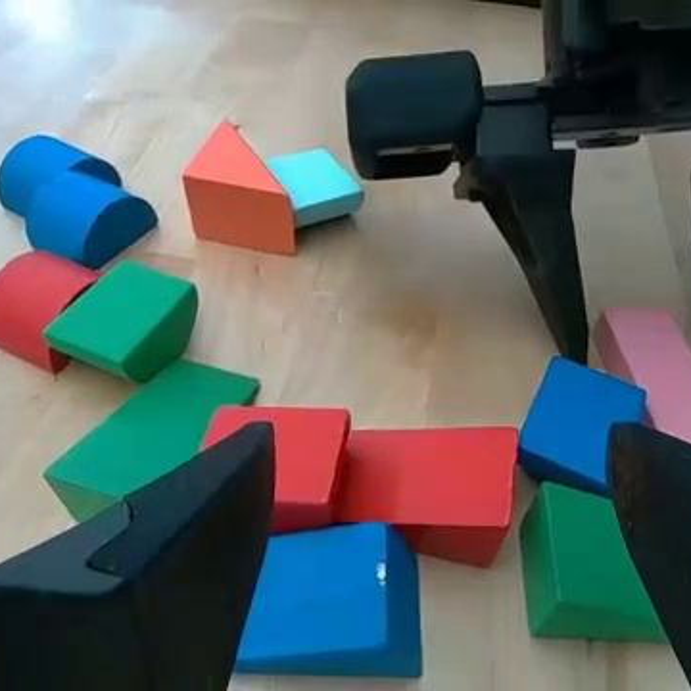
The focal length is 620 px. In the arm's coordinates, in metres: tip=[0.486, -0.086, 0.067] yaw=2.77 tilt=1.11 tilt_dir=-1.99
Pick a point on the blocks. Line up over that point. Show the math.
Blocks: pixel (421, 488)
Going straight down, the gripper lands at: (405, 576)
Offset right in the picture ≈ 0.005 m
Offset up in the picture ≈ 0.023 m
Picture right, in the arm's axes = (cos(yaw), sin(yaw)) = (cos(2.77), sin(2.77)) = (-0.932, 0.363)
Picture up, in the arm's axes = (-sin(yaw), cos(yaw)) = (-0.363, -0.932)
Move = offset right · picture right + offset up · picture up = 0.005 · (-0.932, 0.363) + 0.023 · (-0.363, -0.932) = (-0.013, -0.020) m
Target = tip + move = (0.486, -0.086) + (-0.013, -0.020) = (0.473, -0.106) m
Length of the move = √((-0.013)² + (-0.020)²) = 0.024 m
Lined up already (within 0.02 m)? 0.024 ≥ 0.02, so no
